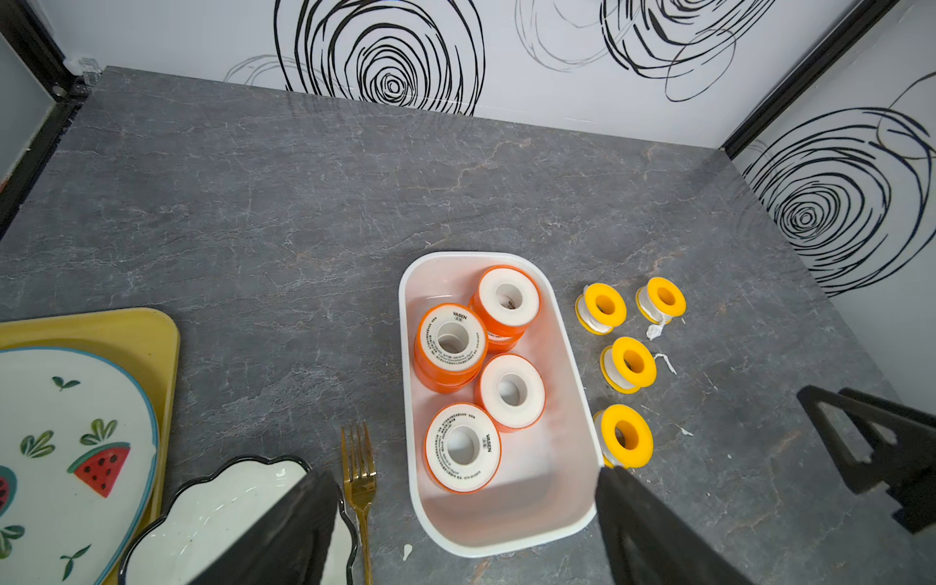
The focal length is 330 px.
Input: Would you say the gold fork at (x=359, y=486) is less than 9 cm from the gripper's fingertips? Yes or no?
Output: no
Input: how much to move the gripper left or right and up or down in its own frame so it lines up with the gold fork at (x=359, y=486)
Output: left: 9.1 cm / down: 17.6 cm
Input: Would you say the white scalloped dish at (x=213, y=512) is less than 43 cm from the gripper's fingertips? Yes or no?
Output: yes
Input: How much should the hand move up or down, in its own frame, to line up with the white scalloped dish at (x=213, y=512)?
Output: down: 15.8 cm
